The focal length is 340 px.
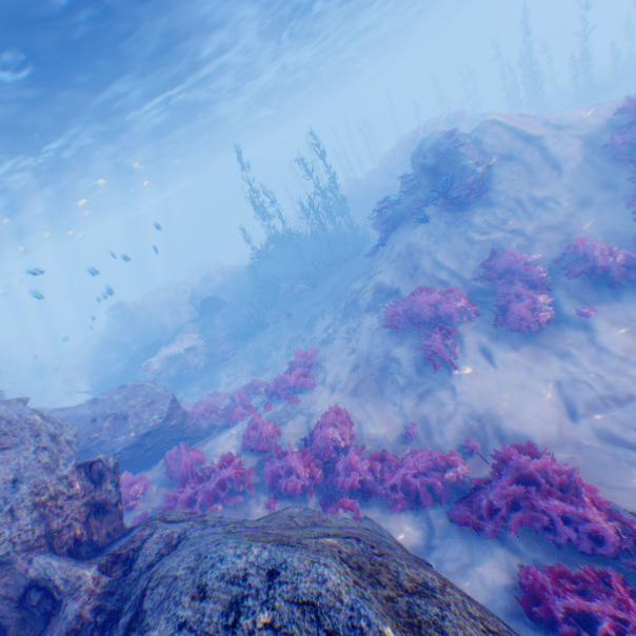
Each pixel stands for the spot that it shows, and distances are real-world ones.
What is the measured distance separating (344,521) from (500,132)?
45.1 feet

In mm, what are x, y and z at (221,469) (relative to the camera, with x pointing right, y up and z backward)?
(-2412, -3791, -8279)

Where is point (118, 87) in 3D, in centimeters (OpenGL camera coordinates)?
(-911, 1045, -1544)

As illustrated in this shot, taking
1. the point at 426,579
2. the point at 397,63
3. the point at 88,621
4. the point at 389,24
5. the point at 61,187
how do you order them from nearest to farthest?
the point at 426,579
the point at 88,621
the point at 61,187
the point at 389,24
the point at 397,63

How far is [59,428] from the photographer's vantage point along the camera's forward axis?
6197 mm

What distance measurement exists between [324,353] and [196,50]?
1546 cm

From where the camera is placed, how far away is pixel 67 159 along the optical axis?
2018 centimetres

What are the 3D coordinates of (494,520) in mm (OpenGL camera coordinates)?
(2838, -3279, -5409)

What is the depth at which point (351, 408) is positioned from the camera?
9.84 m

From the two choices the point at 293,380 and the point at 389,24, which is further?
the point at 389,24

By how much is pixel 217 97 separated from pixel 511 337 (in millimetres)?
25342

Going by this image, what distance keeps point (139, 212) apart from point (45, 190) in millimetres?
42696

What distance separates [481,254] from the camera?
35.9 ft

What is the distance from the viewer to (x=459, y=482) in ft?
22.2

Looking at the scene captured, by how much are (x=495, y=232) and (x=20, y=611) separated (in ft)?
43.9

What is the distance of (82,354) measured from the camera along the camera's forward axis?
1163 inches

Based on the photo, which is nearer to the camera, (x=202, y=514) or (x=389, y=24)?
(x=202, y=514)

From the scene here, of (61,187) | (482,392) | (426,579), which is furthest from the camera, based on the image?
(61,187)

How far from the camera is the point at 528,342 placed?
8.62m

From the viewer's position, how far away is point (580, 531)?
15.4 feet

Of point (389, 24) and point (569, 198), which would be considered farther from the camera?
point (389, 24)

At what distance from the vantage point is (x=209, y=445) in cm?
1010

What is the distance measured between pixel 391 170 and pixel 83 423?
25829mm
